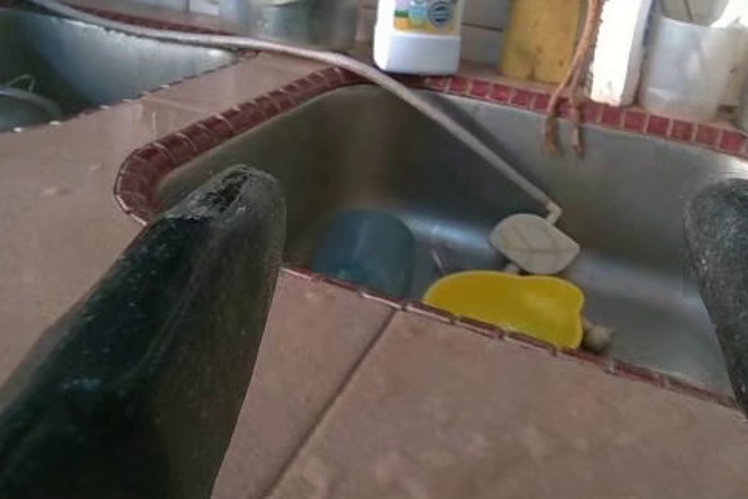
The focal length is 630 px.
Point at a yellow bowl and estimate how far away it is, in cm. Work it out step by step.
Position in the image: (536, 306)
Endpoints: (446, 277), (579, 318)
Span in the image = √((579 - 446)² + (318 - 277)²) = 139 px
Real span ≈ 10.0 cm
Depth = focal length × real span / span in the image = 630 × 10.0 / 139 = 45.3 cm
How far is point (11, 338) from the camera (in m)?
0.21
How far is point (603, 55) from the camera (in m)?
0.54
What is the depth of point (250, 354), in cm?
8.4
